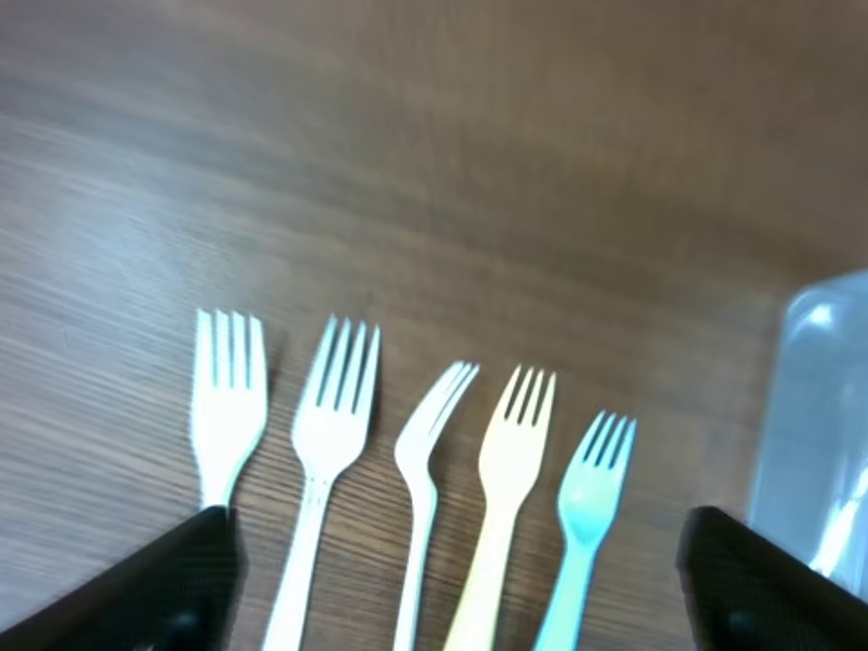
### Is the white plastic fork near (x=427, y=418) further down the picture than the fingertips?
No.

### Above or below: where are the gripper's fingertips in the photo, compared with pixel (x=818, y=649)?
In the photo, the gripper's fingertips are above pixel (x=818, y=649).

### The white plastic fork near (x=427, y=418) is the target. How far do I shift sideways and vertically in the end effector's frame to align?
The sideways and vertical offset from the gripper's axis to the white plastic fork near (x=427, y=418) is 1.6 centimetres left and 6.8 centimetres down.

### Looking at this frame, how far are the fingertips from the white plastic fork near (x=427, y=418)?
The white plastic fork near (x=427, y=418) sits 14.8 centimetres from the gripper's fingertips.

